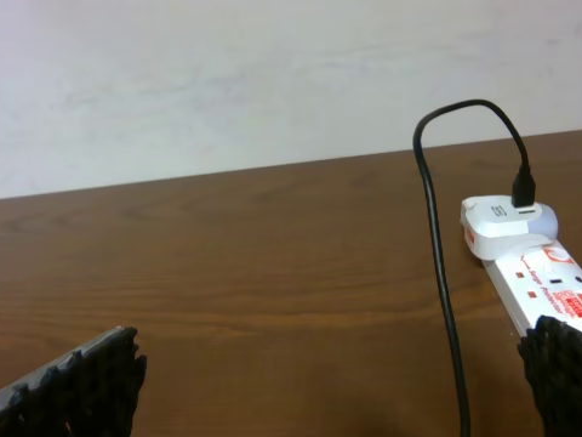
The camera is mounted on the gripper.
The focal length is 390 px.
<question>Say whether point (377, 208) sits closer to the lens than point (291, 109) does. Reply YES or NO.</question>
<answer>YES</answer>
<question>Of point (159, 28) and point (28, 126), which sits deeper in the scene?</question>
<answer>point (28, 126)</answer>
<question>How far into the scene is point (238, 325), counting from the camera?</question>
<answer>345 millimeters</answer>
